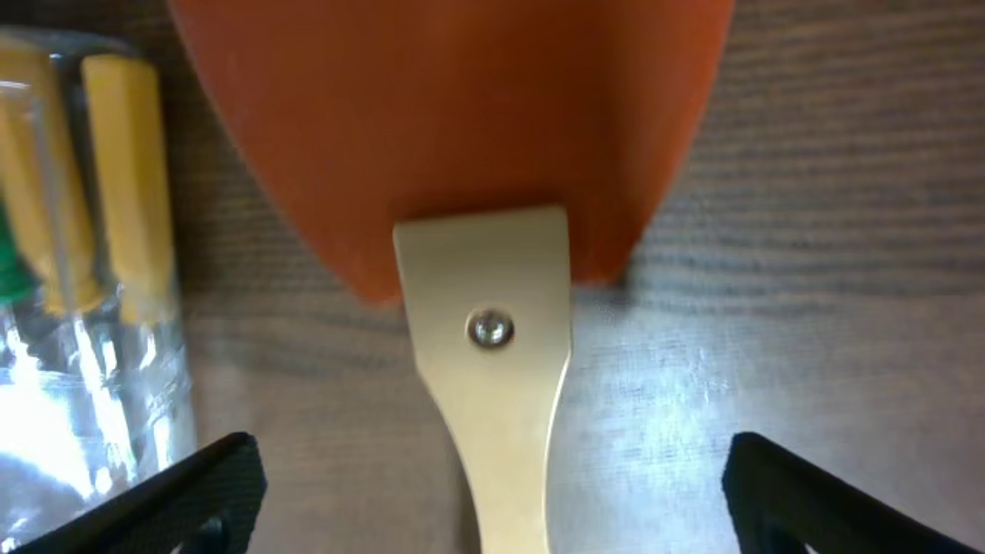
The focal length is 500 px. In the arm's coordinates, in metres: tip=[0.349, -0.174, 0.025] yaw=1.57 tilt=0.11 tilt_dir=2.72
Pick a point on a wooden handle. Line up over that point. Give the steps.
Wooden handle: pixel (484, 262)
Spot straight below the gripper: (484, 409)
Error right in the image ~ 0.000 m
Error up in the image ~ 0.034 m
Image right, in the arm's axes = (cos(yaw), sin(yaw)) = (cos(1.57), sin(1.57)) = (0.001, 1.000)
Image up, in the arm's axes = (-sin(yaw), cos(yaw)) = (-1.000, 0.001)
Move = error right * image right + error up * image up = 0.000 * (0.001, 1.000) + 0.034 * (-1.000, 0.001) = (-0.034, 0.000) m
New position = tip + move = (0.349, -0.174) + (-0.034, 0.000) = (0.315, -0.174) m
Distance to move = sqrt((-0.034)**2 + 0.000**2) = 0.034 m
Already lined up (within 0.02 m)? 0.034 >= 0.02, so no
